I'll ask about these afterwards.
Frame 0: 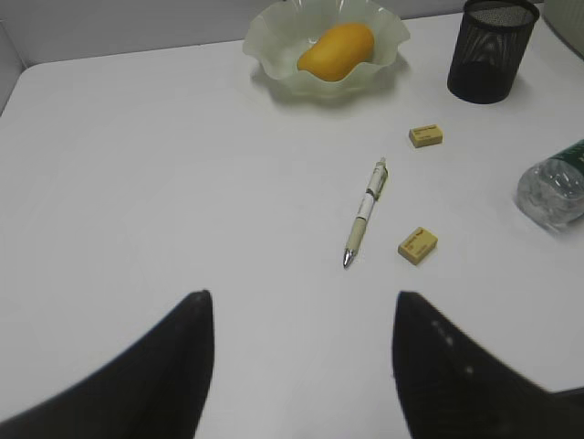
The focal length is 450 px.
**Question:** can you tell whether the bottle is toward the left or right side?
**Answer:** Right

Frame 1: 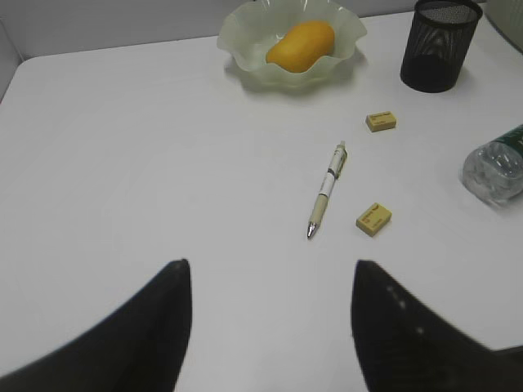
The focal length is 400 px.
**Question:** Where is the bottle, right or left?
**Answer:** Right

